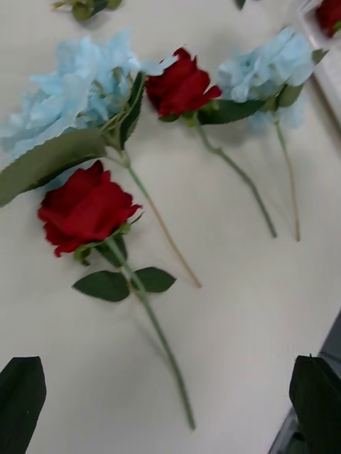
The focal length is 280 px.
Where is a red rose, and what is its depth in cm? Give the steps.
Location: (88, 206)
Edges: (63, 185), (104, 238)
Size in the image = √((104 − 63)² + (238 − 185)²) = 67 px
Real size ≈ 5.6 cm
Depth = focal length × real size ÷ size in the image = 280 × 5.6 ÷ 67 = 23.4 cm
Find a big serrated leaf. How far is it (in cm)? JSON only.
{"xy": [91, 145], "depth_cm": 23.5}
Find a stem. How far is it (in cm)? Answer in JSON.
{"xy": [111, 243], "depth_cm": 26.5}
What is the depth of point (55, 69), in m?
0.300
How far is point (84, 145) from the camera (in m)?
0.225
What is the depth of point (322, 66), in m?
0.550
